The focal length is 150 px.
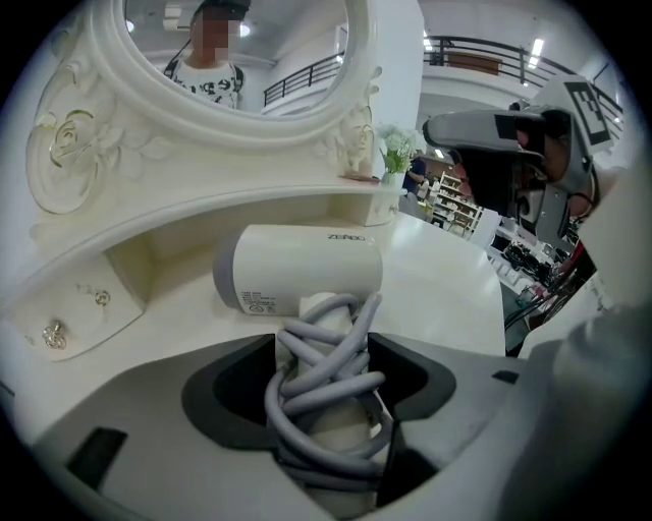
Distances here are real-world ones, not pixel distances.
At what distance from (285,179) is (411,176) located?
2.79m

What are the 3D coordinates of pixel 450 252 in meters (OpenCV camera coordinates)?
(0.281, -0.016, 0.291)

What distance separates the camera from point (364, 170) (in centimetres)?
35.4

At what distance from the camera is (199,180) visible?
0.16m

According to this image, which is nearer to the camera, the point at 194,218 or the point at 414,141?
the point at 194,218

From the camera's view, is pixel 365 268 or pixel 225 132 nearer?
pixel 365 268

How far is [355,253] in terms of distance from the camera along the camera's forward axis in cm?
10.7

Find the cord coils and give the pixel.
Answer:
[326, 382]

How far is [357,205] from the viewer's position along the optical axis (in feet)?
1.07

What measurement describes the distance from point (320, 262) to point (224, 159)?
215 millimetres

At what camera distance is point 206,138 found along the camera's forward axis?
13.7 cm

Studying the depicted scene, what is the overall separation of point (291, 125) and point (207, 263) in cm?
24.7

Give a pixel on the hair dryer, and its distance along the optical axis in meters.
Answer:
(302,268), 0.104 meters

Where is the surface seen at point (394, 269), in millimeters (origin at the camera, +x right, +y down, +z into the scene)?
(102, 14, 215)

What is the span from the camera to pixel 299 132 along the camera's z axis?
0.22 metres

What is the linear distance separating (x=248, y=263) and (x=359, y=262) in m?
0.08

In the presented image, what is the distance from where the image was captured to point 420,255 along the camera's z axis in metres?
0.26

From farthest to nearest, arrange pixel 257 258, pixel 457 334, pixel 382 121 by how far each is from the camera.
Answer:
pixel 382 121, pixel 457 334, pixel 257 258

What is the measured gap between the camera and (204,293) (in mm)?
135
